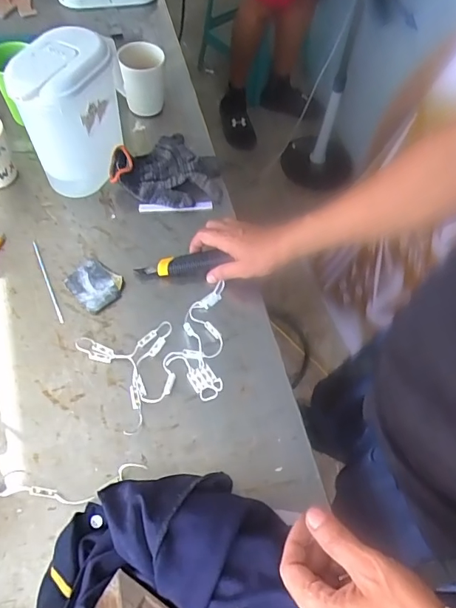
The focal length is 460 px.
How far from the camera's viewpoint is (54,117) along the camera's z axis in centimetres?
57.6

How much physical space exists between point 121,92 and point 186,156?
182 millimetres

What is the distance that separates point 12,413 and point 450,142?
21.22 inches

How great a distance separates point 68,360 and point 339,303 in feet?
2.766

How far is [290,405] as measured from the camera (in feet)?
1.826

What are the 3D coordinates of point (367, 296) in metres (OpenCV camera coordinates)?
(0.375, -0.020, 1.233)

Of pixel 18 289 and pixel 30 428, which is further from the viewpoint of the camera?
pixel 18 289

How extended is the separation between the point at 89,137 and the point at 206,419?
16.26 inches

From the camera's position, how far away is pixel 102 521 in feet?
1.554

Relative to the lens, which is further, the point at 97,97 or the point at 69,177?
the point at 69,177

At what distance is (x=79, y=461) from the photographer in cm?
51.7

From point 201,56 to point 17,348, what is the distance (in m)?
1.938

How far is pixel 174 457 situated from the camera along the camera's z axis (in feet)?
1.707

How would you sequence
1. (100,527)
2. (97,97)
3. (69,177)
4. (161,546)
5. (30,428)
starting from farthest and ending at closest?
1. (69,177)
2. (97,97)
3. (30,428)
4. (100,527)
5. (161,546)

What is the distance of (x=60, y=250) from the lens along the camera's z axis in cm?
66.0

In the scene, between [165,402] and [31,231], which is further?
[31,231]

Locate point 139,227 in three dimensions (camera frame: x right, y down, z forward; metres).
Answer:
(-0.131, -0.112, 0.683)

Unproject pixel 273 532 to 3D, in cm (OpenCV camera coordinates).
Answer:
(4.5, 22.5, 45.4)

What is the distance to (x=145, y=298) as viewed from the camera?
62.2cm

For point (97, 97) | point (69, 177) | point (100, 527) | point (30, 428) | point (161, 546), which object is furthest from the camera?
point (69, 177)

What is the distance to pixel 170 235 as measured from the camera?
680 mm

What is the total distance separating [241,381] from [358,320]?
0.777 m

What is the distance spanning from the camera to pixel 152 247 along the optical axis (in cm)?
66.7
